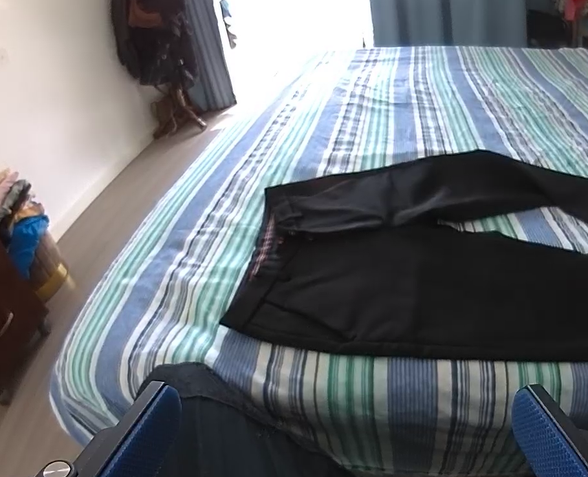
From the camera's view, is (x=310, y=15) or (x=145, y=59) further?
(x=310, y=15)

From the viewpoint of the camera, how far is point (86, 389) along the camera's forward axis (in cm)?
52.0

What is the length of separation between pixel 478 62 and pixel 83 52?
216.4 centimetres

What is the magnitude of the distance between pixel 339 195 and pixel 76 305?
1286 mm

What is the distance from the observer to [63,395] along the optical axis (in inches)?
21.60

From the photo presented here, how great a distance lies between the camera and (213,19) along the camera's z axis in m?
2.63

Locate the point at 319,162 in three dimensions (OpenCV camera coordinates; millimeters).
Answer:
(54, -165, 859)

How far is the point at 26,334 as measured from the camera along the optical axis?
1.22 metres

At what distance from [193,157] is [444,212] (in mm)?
1954

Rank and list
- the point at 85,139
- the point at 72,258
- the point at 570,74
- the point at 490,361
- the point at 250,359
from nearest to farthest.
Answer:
the point at 490,361 < the point at 250,359 < the point at 570,74 < the point at 72,258 < the point at 85,139

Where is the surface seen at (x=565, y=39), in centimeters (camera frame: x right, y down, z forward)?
(166.5, -134.3, 190.7)

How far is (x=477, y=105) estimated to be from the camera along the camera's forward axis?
102.2 centimetres

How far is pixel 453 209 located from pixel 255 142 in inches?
23.39

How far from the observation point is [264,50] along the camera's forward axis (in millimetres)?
3393

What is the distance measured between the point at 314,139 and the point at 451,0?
2.00 metres

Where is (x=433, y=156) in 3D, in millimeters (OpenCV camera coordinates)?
(269, -164, 743)

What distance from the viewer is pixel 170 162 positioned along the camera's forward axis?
2.34 meters

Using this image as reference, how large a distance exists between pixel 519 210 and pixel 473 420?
384 mm

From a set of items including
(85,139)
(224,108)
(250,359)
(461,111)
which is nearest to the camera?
(250,359)

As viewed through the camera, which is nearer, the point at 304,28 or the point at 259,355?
the point at 259,355

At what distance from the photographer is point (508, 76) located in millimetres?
1243

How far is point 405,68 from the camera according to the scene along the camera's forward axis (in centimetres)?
143.3

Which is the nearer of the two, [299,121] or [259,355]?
[259,355]
